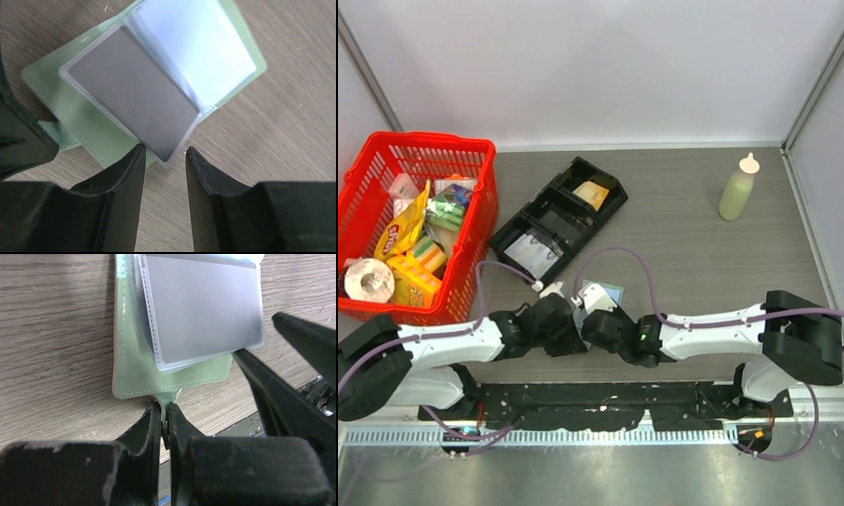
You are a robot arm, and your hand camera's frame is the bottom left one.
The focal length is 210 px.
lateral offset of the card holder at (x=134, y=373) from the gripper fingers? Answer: 16 mm to the left, roughly.
